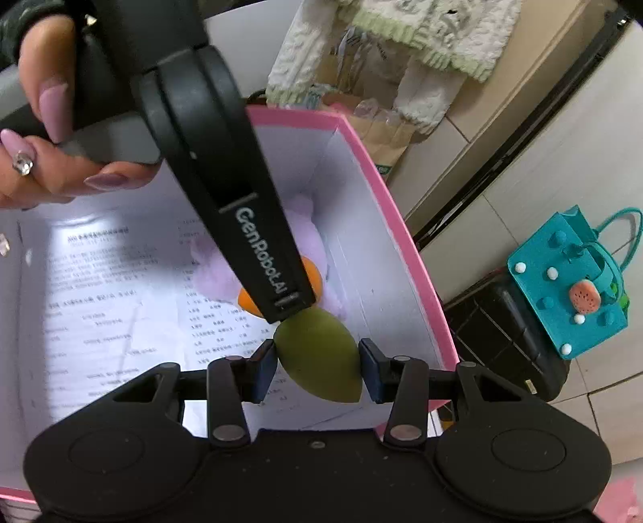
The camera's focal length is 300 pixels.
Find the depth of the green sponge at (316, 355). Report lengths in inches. Roughly 5.2 inches
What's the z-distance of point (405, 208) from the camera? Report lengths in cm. Roughly 116.2 centimeters
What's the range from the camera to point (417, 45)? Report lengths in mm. Roughly 538 millimeters
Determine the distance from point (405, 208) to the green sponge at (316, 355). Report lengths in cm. Roughly 113.8 centimeters
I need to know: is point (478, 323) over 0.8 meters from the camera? No
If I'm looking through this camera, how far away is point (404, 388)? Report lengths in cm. Roughly 7.9 centimeters
